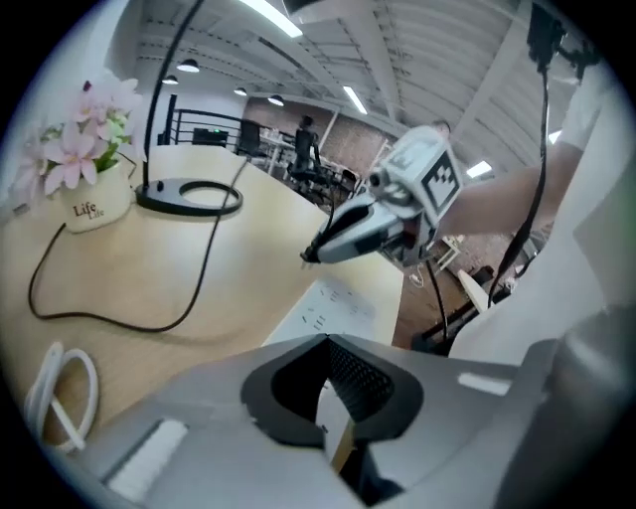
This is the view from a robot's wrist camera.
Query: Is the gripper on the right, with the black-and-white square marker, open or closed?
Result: It looks closed, with its fingers pinched together at the tip.
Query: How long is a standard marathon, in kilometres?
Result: About 42.2 km
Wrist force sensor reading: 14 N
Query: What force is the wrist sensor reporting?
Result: 14 N
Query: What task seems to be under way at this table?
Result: Plugging into a power strip
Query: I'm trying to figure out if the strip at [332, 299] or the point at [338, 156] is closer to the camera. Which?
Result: The strip at [332, 299].
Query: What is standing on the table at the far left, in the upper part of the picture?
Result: It is a white pot of pink flowers.
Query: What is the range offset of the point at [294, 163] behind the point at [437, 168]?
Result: 181.0cm.
